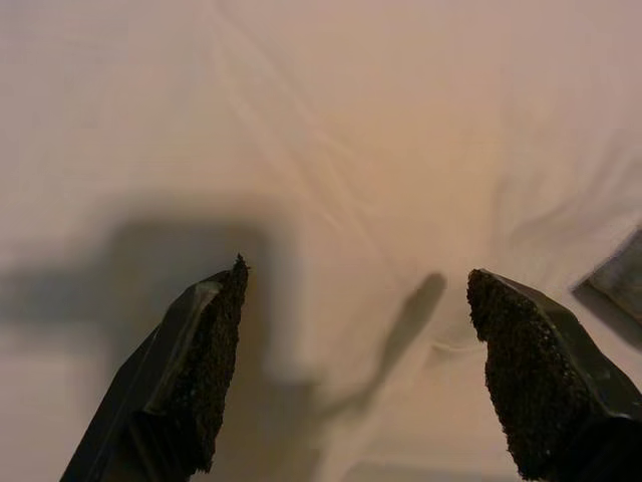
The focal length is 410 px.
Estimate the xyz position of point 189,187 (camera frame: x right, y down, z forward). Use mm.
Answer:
(-35, -13, 108)

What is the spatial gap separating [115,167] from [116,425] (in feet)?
0.208

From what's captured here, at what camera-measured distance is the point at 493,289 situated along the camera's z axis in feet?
0.346

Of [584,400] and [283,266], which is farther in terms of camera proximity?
[283,266]

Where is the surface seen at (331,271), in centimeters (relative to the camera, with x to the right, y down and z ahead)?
(0.3, 1.1, 12.7)

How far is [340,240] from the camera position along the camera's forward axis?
125mm

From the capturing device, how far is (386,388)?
5.79 inches

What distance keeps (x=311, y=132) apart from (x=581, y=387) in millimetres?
88

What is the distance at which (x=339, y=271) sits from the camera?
127 millimetres

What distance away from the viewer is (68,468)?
6.3 centimetres

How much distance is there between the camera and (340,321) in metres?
0.132

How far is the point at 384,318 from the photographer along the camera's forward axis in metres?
0.135

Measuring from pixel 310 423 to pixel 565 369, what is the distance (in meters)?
0.090

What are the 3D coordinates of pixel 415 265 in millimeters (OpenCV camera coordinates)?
(31, 10, 134)

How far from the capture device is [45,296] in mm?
101

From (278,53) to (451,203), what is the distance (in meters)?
0.073

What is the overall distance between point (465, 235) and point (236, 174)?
80mm

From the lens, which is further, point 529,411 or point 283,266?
point 283,266

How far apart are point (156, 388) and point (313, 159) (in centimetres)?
7.3

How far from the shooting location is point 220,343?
0.295 feet

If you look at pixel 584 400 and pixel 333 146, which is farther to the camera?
pixel 333 146
